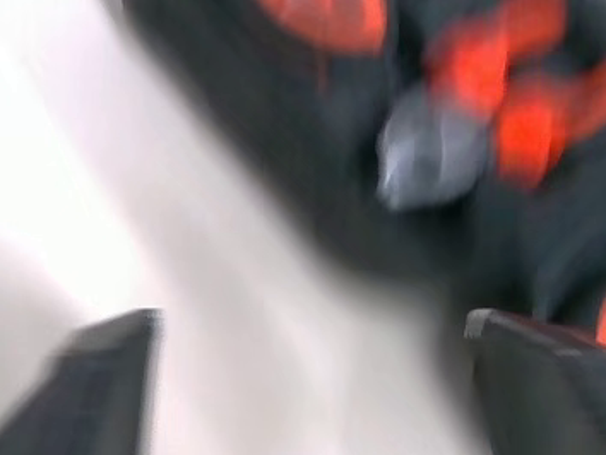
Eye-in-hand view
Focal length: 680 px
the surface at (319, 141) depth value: 160 mm
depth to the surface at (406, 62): 199 mm
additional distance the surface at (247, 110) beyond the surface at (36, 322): 43 mm
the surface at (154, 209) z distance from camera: 146 mm
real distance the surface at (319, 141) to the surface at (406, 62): 53 mm
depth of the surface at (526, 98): 212 mm
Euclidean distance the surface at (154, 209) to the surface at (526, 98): 123 mm
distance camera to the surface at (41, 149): 142 mm
